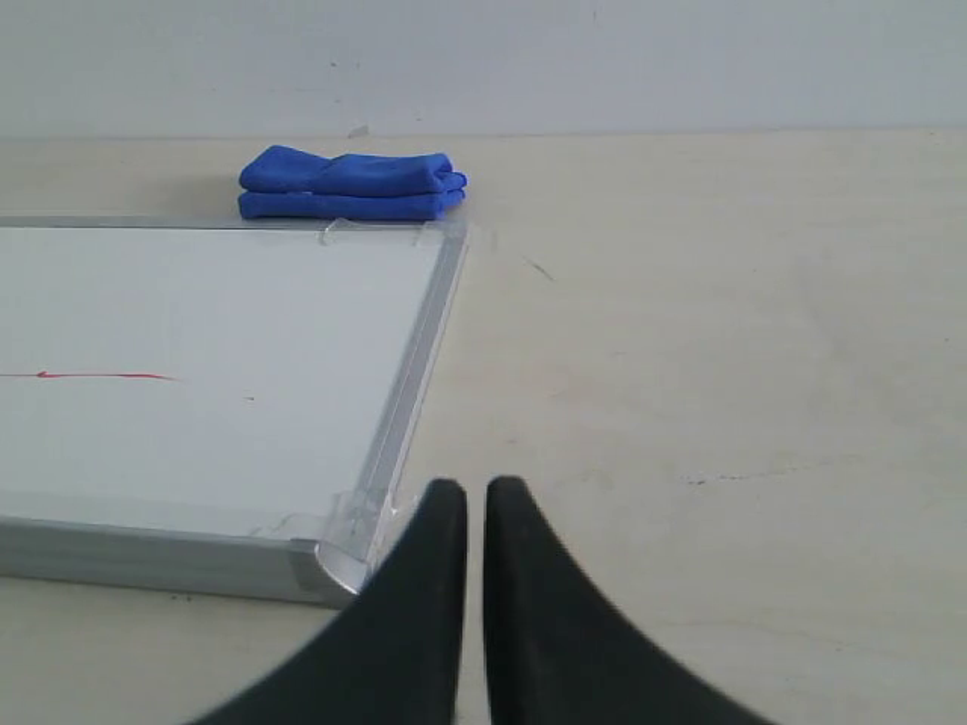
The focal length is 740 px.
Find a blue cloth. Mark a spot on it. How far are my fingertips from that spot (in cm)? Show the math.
Where the fingertips would meet: at (477, 530), depth ≈ 12.0 cm
Blue cloth: at (283, 169), depth ≈ 55.9 cm
Ahead = object depth − fingertip depth = 55.9 − 12.0 = 43.9 cm
Right of the fingertips ≈ -14.8 cm
Down from the fingertips ≈ -15.4 cm
Distance = √(ahead² + right² + down²) = √(43.9² + (-14.8)² + (-15.4)²) = 48.8 cm
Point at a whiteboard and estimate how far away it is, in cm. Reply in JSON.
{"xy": [203, 378], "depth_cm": 42.1}
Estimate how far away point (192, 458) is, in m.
0.370
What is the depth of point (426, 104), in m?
0.665
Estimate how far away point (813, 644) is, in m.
0.273
